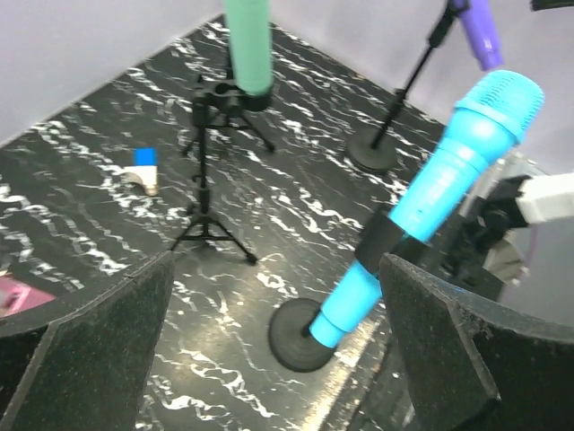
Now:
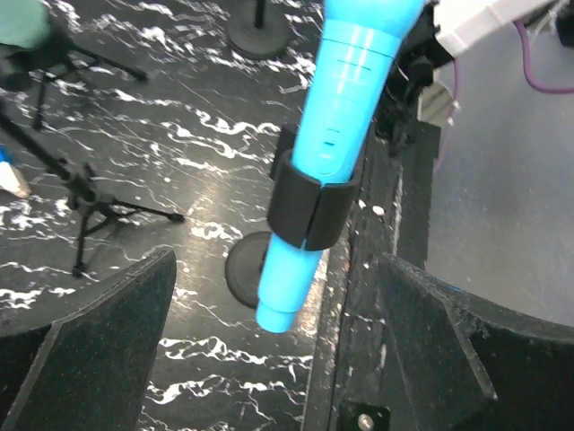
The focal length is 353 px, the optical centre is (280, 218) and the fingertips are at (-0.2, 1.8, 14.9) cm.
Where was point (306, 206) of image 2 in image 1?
[386, 246]
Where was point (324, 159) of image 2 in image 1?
[413, 219]
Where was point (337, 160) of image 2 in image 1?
[422, 225]
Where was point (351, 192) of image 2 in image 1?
[422, 251]
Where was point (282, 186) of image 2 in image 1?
[376, 227]
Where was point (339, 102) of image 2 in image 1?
[436, 188]
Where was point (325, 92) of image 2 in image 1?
[429, 178]
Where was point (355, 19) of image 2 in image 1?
[463, 141]
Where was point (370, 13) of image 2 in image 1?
[475, 141]
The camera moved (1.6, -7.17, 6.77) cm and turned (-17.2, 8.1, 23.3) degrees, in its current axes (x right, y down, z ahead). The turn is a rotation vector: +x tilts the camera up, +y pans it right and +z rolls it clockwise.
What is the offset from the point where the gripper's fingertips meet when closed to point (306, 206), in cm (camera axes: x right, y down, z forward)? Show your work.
In image 1: (386, 246)
Lens distortion: small
With the camera's turn undone = (386, 246) rotated by (17.2, -8.1, -23.3) degrees = (318, 107)
Shift in y = 107 - 206 = -99 px
Pixels from centre = 107 - 218 = -111 px
Depth = (focal length * move down - pixels from centre * move ahead) / shift = (353 * (-7.17) - (-111) * 6.77) / (-99) = (-2531.01 - (-751.47)) / (-99) = -1779.54 / (-99) = 18.0 cm
Right of the camera = (x - centre x) * depth / focal length = (306 - 280) * 18.0 / 353 = 1.3 cm
Down from the camera = (y - centre y) * depth / focal length = (206 - 218) * 18.0 / 353 = -0.6 cm
From the fingertips = (right, down, depth) - fingertips = (1.3, -0.6, 18.0) - (-0.2, 1.8, 14.9) = (1.5, -2.4, 3.1) cm
Is that point where the fingertips would close? no
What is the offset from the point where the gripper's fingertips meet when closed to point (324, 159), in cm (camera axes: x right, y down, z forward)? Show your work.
In image 1: (413, 219)
Lens distortion: small
With the camera's turn undone = (413, 219) rotated by (17.2, -8.1, -23.3) degrees = (334, 70)
Shift in y = 70 - 159 = -89 px
Pixels from centre = 70 - 218 = -148 px
Depth = (focal length * move down - pixels from centre * move ahead) / shift = (353 * (-7.17) - (-148) * 6.77) / (-89) = (-2531.01 - (-1001.96)) / (-89) = -1529.05 / (-89) = 17.2 cm
Right of the camera = (x - centre x) * depth / focal length = (324 - 280) * 17.2 / 353 = 2.1 cm
Down from the camera = (y - centre y) * depth / focal length = (159 - 218) * 17.2 / 353 = -2.9 cm
From the fingertips = (right, down, depth) - fingertips = (2.1, -2.9, 17.2) - (-0.2, 1.8, 14.9) = (2.3, -4.7, 2.3) cm
Is that point where the fingertips would close? no
